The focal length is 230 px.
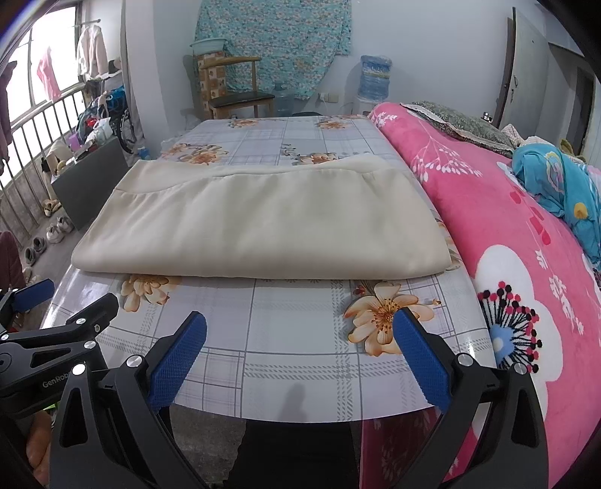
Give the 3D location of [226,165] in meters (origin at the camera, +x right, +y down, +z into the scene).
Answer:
(-0.141, -0.163, 0.420)

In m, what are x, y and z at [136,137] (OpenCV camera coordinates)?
(-1.380, -0.954, 1.460)

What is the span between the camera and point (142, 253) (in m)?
0.218

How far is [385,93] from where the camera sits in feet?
4.739

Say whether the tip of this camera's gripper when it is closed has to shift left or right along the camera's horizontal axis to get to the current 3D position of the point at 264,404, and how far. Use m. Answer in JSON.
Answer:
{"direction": "left", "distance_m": 0.028}

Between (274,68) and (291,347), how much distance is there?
6.825 ft

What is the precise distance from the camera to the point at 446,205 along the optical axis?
31.7cm

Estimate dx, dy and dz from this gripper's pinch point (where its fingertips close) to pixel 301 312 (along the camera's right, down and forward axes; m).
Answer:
(0.003, 0.025, 0.087)

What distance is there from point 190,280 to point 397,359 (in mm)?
229

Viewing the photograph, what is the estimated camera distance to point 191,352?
3.37 inches

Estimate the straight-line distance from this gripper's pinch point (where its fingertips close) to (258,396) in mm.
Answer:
97

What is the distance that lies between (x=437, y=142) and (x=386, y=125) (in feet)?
0.667

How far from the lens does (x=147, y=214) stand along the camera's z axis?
0.263 meters

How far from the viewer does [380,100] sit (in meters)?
1.486

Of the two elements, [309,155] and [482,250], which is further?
[309,155]

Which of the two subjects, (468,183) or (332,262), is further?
(468,183)

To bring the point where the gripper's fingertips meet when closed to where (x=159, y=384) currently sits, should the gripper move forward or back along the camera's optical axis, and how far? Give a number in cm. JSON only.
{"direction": "back", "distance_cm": 7.2}

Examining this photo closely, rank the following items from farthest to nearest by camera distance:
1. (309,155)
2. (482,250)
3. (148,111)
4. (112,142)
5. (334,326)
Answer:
(148,111), (112,142), (309,155), (482,250), (334,326)

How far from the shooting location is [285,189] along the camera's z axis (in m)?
0.273

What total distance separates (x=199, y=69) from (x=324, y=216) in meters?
2.005

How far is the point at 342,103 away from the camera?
67.77 inches

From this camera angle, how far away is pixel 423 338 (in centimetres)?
7.6

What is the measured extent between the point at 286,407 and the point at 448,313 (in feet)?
0.580

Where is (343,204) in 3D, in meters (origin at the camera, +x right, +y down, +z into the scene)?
(0.053, -0.051, 0.265)

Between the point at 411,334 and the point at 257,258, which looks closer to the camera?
the point at 411,334

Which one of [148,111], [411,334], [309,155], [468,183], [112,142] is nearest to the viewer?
[411,334]
